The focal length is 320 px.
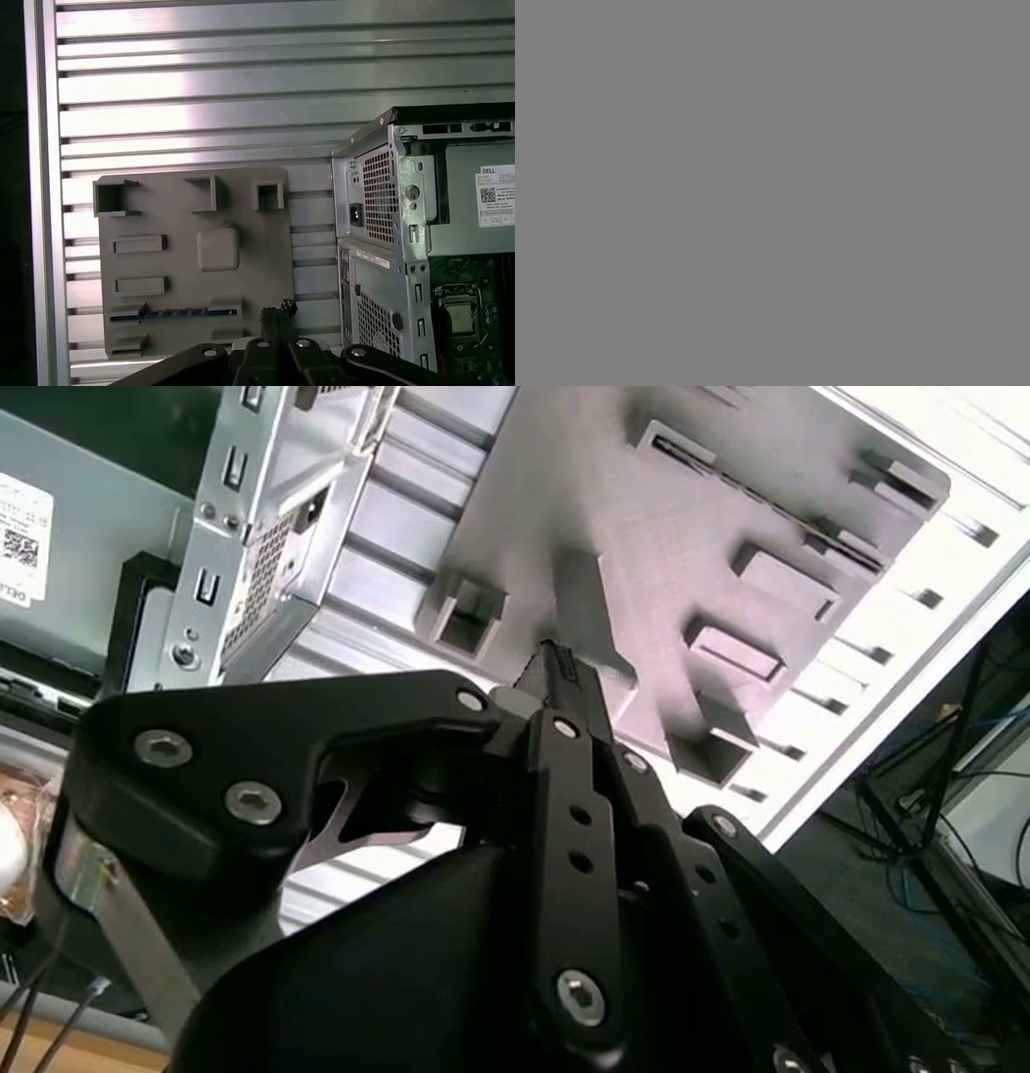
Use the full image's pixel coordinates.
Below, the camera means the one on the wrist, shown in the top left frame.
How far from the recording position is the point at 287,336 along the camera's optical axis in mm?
134

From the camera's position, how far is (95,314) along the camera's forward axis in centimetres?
36.6

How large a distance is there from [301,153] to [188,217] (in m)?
0.150

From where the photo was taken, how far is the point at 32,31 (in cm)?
37.4

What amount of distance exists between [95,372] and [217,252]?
0.268 meters

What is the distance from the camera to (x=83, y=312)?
36.8cm

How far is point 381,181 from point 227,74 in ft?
0.727

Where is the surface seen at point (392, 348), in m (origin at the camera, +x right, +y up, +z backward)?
(0.098, -0.110, -0.228)

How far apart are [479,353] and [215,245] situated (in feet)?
1.114

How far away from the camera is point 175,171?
0.365 meters

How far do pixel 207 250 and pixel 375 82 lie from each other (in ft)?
0.963

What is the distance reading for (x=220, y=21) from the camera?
0.377 metres

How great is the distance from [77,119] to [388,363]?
0.398m

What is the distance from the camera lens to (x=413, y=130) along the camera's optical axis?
209mm

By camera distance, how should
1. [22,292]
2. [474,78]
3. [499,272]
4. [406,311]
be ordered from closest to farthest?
[406,311], [499,272], [474,78], [22,292]

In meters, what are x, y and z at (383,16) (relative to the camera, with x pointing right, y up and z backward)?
(0.153, 0.218, -0.382)

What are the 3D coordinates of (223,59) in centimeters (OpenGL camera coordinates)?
(-4.1, 16.2, -37.6)

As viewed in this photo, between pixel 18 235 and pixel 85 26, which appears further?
pixel 18 235

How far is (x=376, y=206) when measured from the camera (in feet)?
0.912

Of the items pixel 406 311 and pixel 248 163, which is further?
pixel 248 163

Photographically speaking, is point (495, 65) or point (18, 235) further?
point (18, 235)

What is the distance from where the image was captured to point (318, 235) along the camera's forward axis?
14.69 inches

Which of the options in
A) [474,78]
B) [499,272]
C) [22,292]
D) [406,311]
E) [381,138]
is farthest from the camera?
[22,292]
